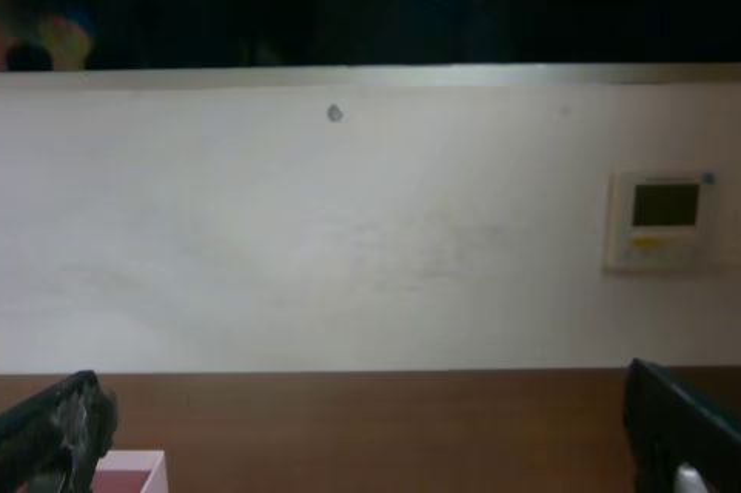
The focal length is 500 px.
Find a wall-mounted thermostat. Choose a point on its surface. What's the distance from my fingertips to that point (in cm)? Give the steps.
Where the fingertips would meet: at (344, 397), depth ≈ 9.5 cm
Wall-mounted thermostat: at (660, 199), depth ≈ 60.4 cm
Forward = object depth - fingertip depth = 60.4 - 9.5 = 50.9 cm
Right of the fingertips ≈ 38.4 cm
Down from the fingertips ≈ -5.3 cm
Straight-line distance = √(forward² + right² + down²) = √(50.9² + 38.4² + (-5.3)²) = 64.0 cm
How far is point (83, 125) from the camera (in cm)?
60.8
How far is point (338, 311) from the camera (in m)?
0.649
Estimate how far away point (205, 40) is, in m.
0.637
